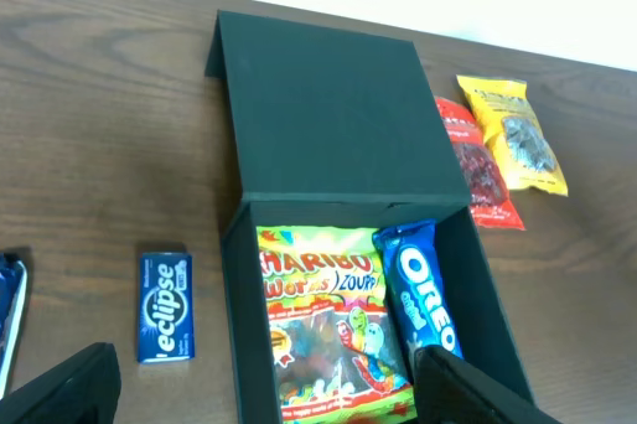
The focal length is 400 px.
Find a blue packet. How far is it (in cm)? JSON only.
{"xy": [405, 241], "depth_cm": 34.9}
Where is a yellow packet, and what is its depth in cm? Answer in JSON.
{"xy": [516, 143], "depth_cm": 47.6}
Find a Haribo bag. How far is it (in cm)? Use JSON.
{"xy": [345, 389], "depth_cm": 28.6}
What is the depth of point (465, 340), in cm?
33.6
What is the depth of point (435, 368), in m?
0.085
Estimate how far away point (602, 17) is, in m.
0.585
